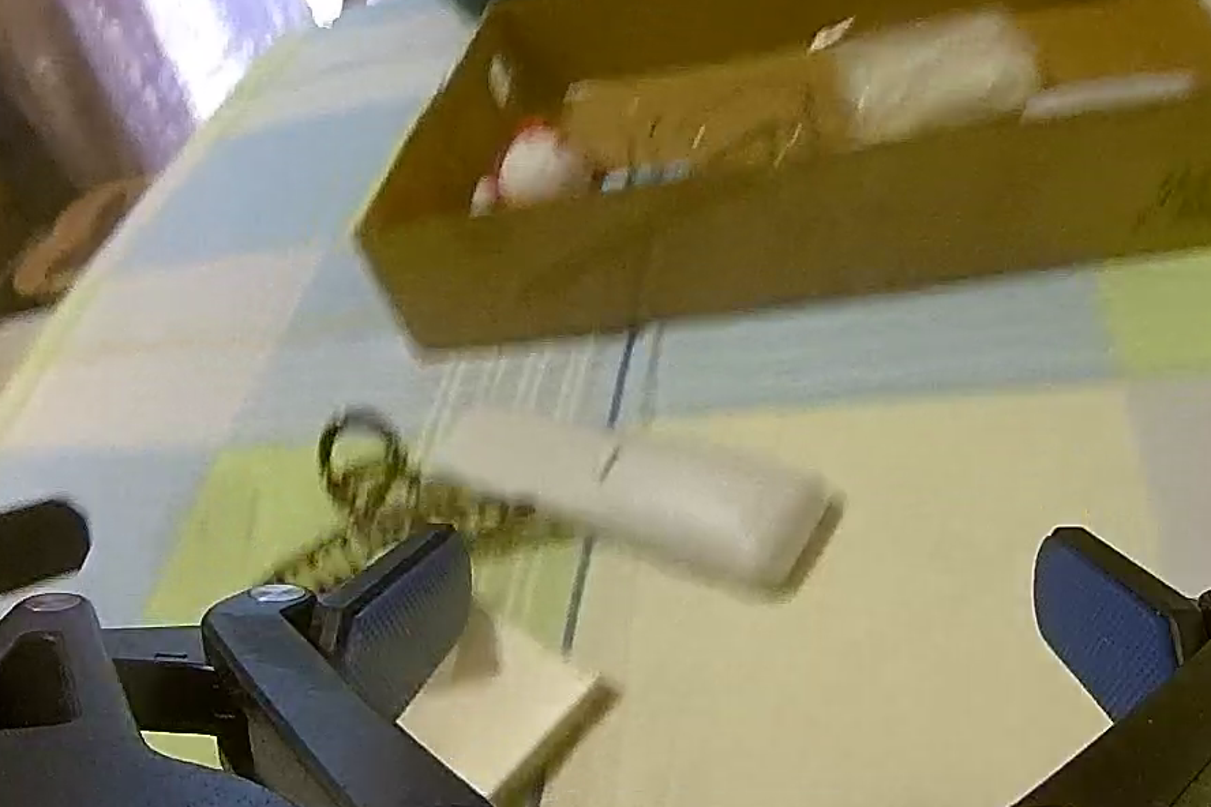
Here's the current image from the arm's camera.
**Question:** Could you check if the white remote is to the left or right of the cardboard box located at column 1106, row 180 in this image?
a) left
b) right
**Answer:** a

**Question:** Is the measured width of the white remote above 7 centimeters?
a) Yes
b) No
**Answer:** b

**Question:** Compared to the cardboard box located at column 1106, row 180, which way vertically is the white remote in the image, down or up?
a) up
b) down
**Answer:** b

